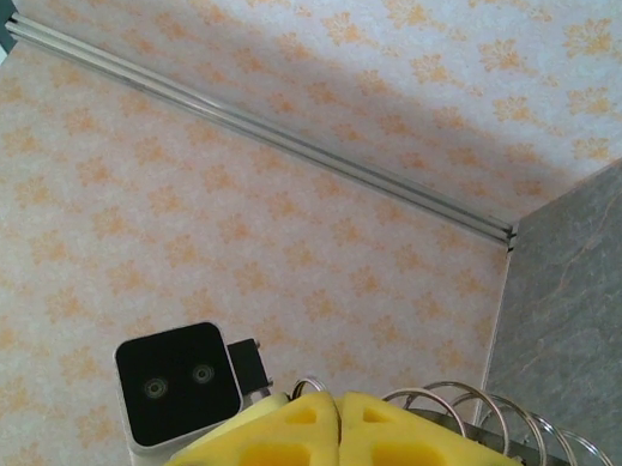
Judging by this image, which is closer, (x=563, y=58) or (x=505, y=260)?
(x=563, y=58)

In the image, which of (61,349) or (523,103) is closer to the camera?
(523,103)

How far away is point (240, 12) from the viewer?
2.089 feet

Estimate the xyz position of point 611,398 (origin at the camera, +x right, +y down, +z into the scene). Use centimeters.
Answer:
(31.1, 17.1, 45.8)

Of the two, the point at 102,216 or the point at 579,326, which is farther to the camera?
the point at 102,216

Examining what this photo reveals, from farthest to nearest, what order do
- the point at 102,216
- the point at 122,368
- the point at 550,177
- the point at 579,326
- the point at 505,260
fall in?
the point at 505,260 > the point at 102,216 > the point at 550,177 > the point at 579,326 > the point at 122,368

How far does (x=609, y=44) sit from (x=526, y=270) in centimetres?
36.1

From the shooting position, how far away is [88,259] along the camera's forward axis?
0.76m

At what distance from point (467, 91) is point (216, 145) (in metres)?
0.45

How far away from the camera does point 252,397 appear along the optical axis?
19.2cm

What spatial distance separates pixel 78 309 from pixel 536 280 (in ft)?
2.28

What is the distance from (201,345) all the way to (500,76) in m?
0.52

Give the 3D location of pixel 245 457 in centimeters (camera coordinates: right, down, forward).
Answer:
(-1.0, 3.3, 6.9)

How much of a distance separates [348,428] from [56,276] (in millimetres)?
776

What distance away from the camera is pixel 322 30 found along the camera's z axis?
61.3cm

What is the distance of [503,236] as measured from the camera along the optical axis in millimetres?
869

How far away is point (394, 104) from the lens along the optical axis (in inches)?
27.15

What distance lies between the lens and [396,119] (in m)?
0.72

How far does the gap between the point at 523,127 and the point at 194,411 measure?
1.968ft

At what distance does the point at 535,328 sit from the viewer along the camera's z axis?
0.64 m

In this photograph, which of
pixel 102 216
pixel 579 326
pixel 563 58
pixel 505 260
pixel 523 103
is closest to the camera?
pixel 563 58

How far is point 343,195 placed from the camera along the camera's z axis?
0.86 metres

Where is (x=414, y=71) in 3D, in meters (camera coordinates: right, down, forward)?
(0.137, -0.215, 0.615)
